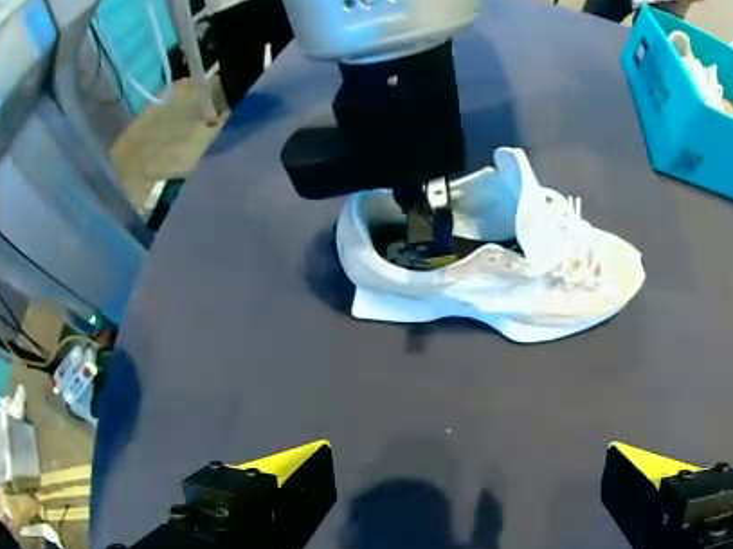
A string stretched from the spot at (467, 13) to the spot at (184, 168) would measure 1838mm.
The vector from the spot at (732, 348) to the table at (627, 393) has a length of 172mm.
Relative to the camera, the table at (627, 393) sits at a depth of 285mm.
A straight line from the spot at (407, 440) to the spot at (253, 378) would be 158mm long.
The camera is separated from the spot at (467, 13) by 139mm.
